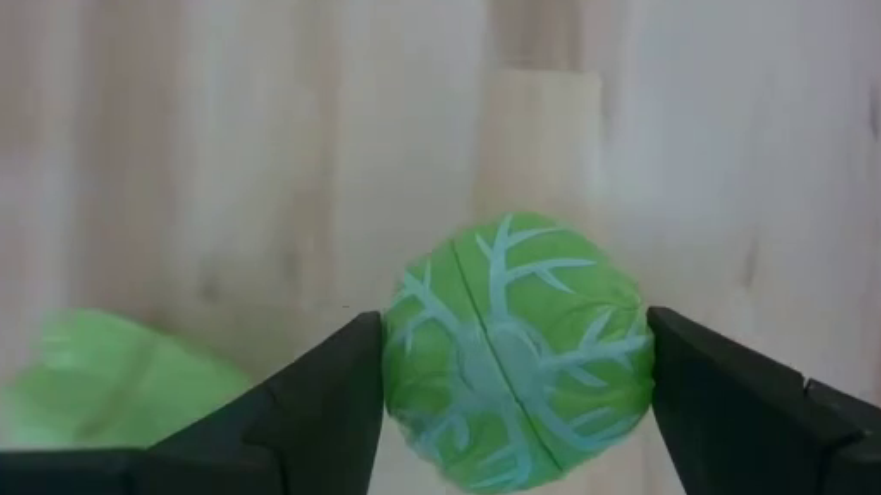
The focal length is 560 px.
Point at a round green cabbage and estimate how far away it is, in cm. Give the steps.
Location: (515, 354)
Opposite edges: (400, 425), (631, 279)
Size in pixels = √((631 − 400)² + (425 − 279)²) = 273 px
Actual size ≈ 4.7 cm
Depth = focal length × actual size ÷ size in pixels = 560 × 4.7 ÷ 273 = 9.6 cm
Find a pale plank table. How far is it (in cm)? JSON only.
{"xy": [735, 114], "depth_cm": 16.5}
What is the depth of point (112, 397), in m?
0.137
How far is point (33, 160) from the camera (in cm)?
17.7
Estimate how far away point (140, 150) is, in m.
0.175
